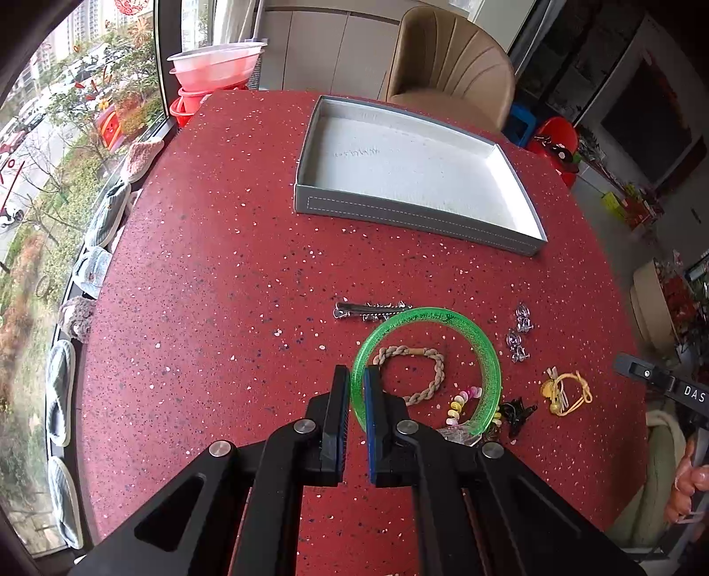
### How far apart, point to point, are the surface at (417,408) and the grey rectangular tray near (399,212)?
~6.8in

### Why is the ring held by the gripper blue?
It's green, not blue.

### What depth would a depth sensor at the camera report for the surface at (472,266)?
Roughly 10.5in.

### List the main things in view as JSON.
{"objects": ["red speckled table", "shallow open box", "green ring", "braided band", "metal hair clip", "yellow hair tie", "beaded band", "chair", "shoes", "plastic basins", "black gripper"]}

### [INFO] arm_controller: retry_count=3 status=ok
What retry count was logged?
3 retries

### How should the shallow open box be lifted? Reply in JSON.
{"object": "shallow open box", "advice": "Grip a side wall firmly and keep it level while lifting."}

